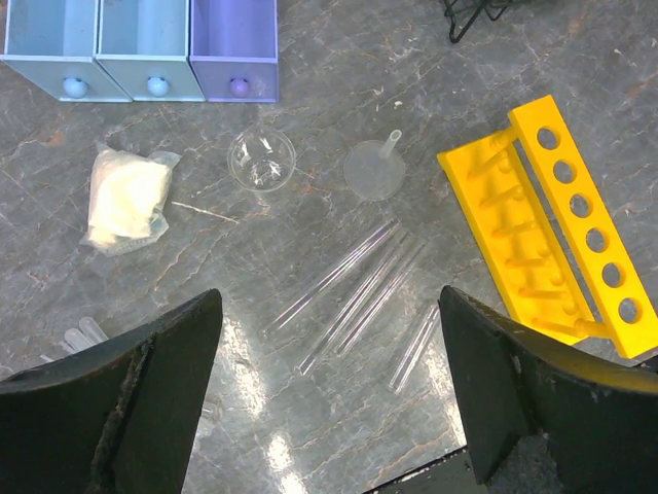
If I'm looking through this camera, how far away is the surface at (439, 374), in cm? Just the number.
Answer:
40.4
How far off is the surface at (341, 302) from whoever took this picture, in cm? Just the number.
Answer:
40.4
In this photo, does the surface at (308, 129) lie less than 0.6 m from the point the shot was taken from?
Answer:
Yes.
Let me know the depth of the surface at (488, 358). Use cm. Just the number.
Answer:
10.4
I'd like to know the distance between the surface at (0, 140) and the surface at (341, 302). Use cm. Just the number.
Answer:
37.4
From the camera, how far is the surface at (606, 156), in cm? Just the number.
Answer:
44.3
